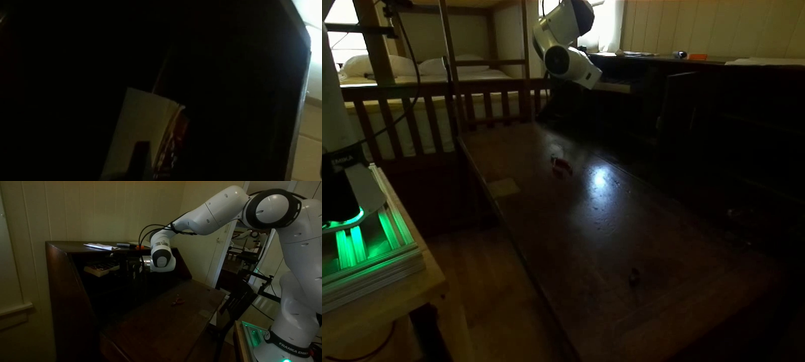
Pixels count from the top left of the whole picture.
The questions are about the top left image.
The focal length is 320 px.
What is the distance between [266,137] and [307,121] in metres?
0.371

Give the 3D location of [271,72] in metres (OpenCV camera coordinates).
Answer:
(0.095, -0.016, 0.271)

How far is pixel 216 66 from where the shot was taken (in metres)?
0.288

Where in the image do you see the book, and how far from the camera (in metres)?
(138,125), 0.190 metres

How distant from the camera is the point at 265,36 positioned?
263 millimetres

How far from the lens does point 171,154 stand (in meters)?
0.241

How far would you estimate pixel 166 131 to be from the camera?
0.633ft

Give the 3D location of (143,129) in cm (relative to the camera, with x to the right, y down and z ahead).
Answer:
(-1.0, 2.3, 18.9)

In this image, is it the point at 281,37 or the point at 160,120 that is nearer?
the point at 160,120

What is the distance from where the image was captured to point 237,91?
0.897 feet

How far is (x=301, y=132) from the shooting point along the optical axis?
0.553m

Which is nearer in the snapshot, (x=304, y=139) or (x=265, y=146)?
(x=265, y=146)

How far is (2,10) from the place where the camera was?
27.7 centimetres

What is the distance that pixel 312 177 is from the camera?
51.6 cm

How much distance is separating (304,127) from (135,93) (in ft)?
1.509

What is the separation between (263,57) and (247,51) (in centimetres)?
1.4

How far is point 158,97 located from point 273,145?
0.348 feet
